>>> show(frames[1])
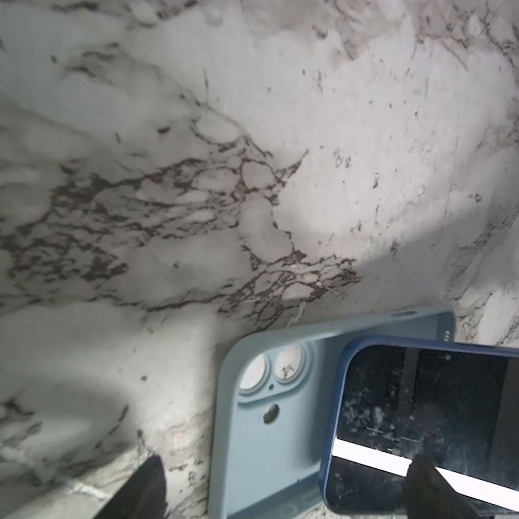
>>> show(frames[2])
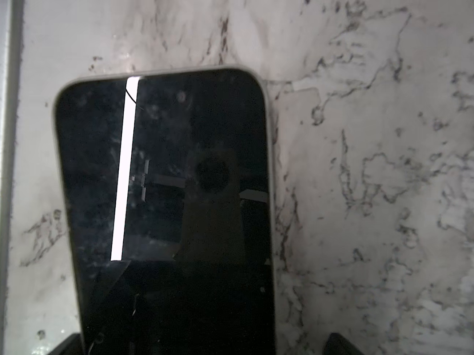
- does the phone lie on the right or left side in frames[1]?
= right
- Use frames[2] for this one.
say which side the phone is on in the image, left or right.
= left
